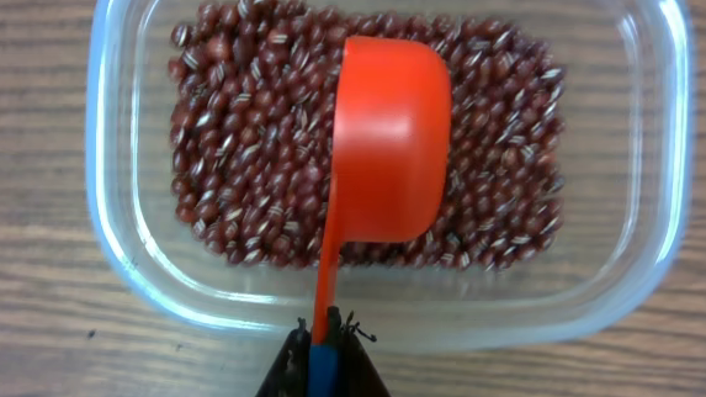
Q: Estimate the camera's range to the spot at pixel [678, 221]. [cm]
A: approximately 18.8cm
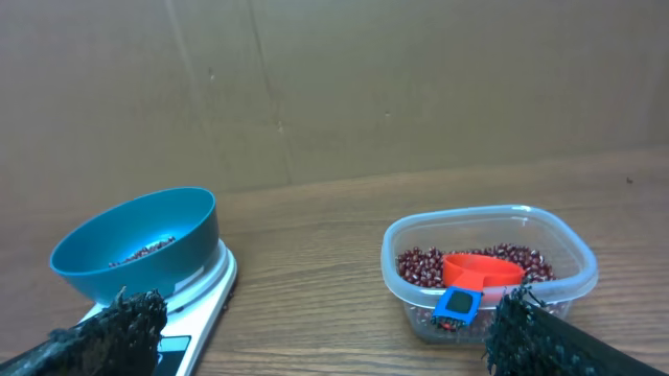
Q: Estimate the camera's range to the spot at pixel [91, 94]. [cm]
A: approximately 63.2cm
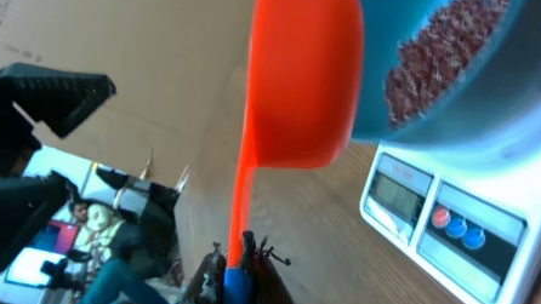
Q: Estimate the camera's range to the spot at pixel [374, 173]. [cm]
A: approximately 35.2cm
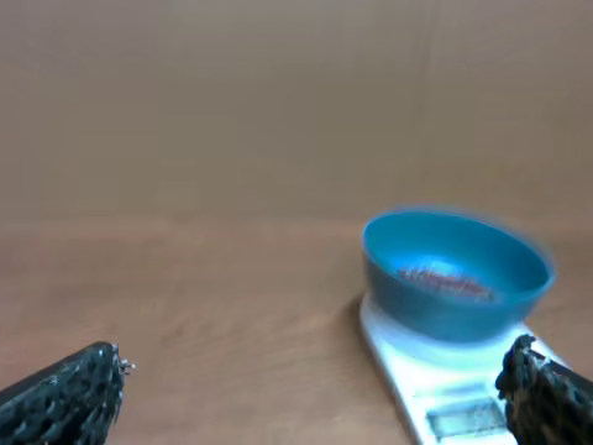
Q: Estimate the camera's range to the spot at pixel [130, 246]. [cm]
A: approximately 54.1cm
